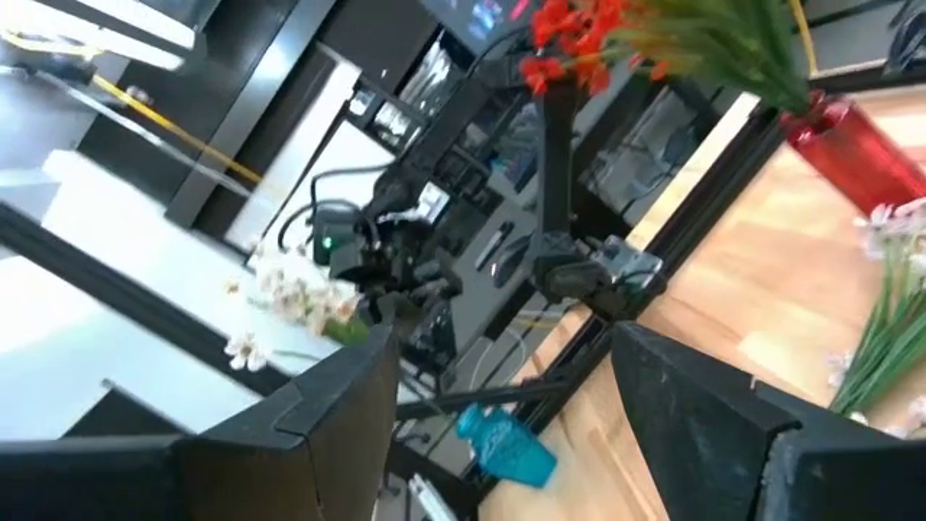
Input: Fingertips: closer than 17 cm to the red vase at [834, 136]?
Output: No
